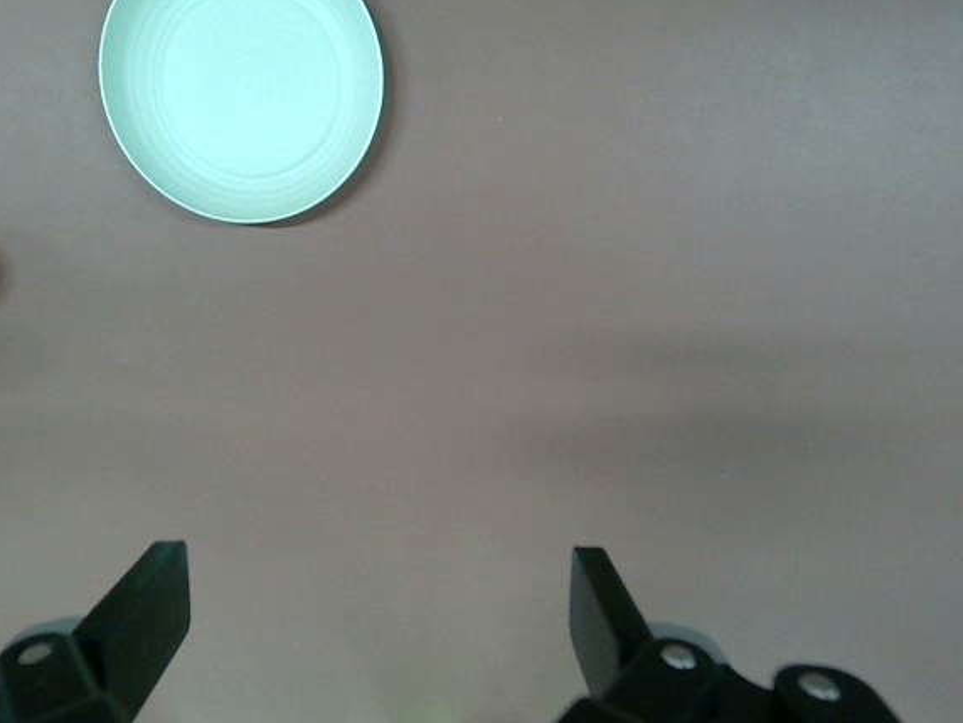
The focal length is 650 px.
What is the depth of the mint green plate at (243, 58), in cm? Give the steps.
Real size ~ 22.6 cm
Edges: (100, 72), (383, 72)
Size in pixels = 383 - 100 = 283 px
Distance = focal length * real size / size in pixels = 650 * 22.6 / 283 = 51.9 cm
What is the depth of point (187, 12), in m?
0.52
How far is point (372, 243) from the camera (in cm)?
56.0
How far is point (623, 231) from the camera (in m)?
0.55
